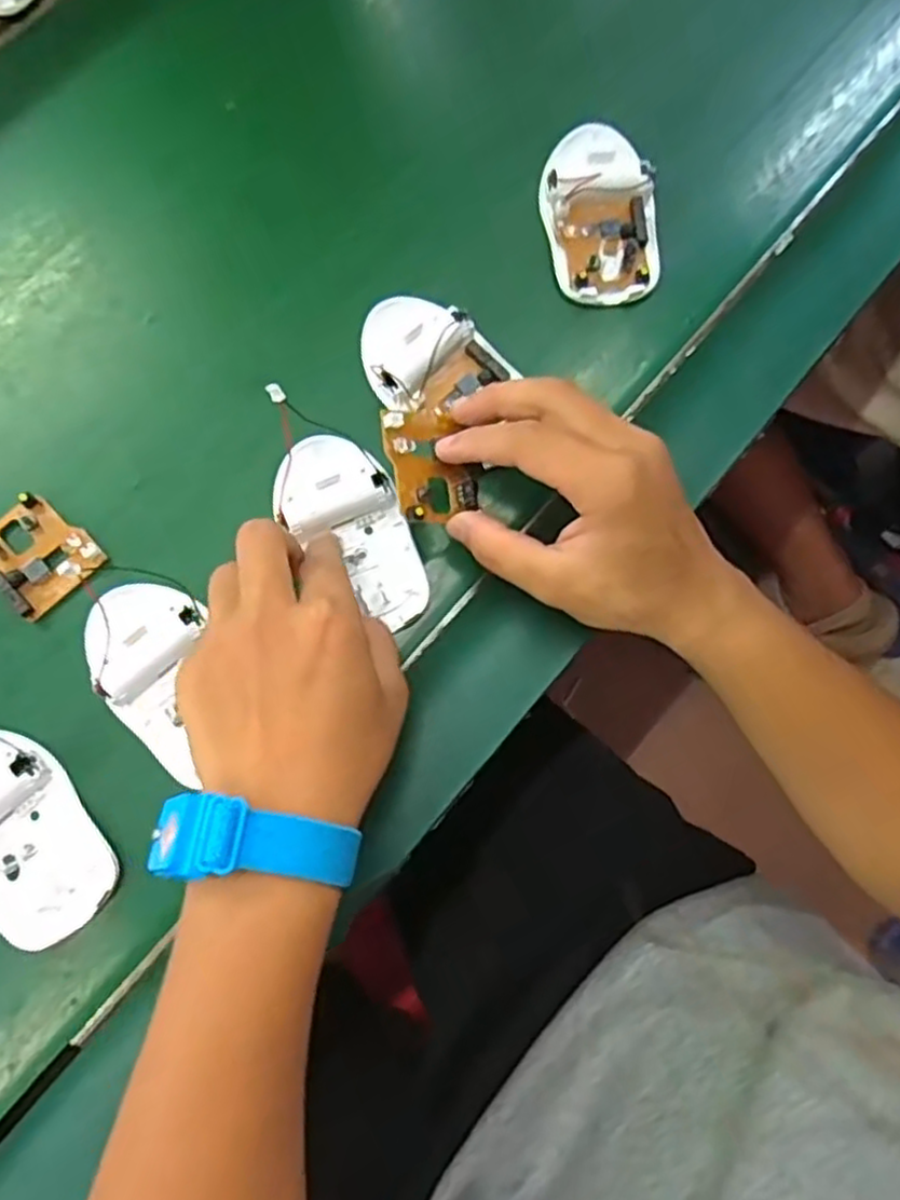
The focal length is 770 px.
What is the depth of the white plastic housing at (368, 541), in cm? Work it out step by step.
Endpoints: (285, 454), (429, 598)
Actual span ~ 9.5 cm
Apparent span = sqrt((429 - 285)**2 + (598 - 454)**2) = 204 px
Depth = focal length * actual span / apparent span = 770 * 9.5 / 204 = 35.9 cm
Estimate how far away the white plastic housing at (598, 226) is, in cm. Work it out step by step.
Endpoints: (591, 123), (604, 307)
Actual span ~ 9.4 cm
Apparent span = sqrt((604 - 591)**2 + (307 - 123)**2) = 184 px
Depth = focal length * actual span / apparent span = 770 * 9.4 / 184 = 39.3 cm
